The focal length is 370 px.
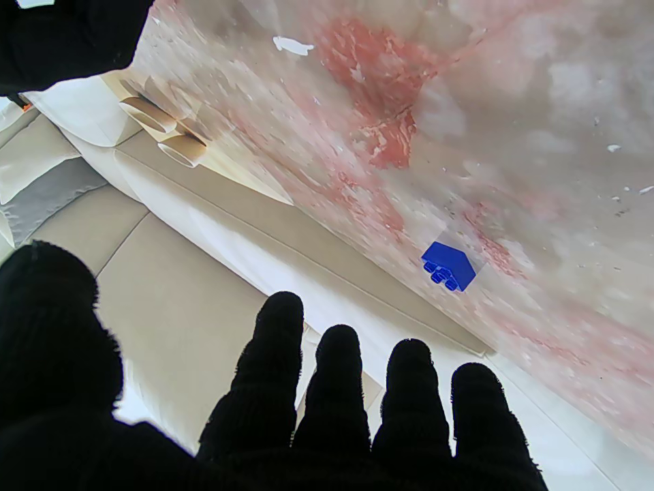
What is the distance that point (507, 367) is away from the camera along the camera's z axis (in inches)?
16.61

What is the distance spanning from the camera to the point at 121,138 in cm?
73.4

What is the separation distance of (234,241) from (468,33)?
472mm

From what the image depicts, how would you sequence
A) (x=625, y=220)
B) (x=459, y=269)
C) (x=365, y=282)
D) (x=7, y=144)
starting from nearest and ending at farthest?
(x=625, y=220), (x=459, y=269), (x=365, y=282), (x=7, y=144)

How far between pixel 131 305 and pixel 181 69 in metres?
0.353

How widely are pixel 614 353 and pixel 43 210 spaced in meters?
0.858

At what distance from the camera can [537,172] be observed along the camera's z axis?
171mm

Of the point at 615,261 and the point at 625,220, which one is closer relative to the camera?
the point at 625,220

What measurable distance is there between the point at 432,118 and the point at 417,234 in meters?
0.142

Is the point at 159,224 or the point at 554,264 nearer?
the point at 554,264

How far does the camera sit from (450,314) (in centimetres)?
43.6

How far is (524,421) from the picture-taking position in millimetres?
412

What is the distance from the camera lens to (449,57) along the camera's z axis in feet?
0.506

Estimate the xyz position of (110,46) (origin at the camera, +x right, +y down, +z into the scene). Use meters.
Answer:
(-0.099, -0.090, 0.165)

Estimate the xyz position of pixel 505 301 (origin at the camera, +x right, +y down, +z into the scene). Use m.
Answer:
(0.142, 0.045, 0.302)

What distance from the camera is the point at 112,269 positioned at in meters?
0.595

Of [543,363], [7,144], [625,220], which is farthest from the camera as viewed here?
[7,144]

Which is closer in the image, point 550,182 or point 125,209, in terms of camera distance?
point 550,182

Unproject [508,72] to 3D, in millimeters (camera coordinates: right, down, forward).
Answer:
(67, -64, 141)

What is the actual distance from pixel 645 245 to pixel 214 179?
1.912 feet

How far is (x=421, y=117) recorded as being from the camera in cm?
19.6

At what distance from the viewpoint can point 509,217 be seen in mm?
212

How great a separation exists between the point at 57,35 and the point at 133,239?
51.3 cm
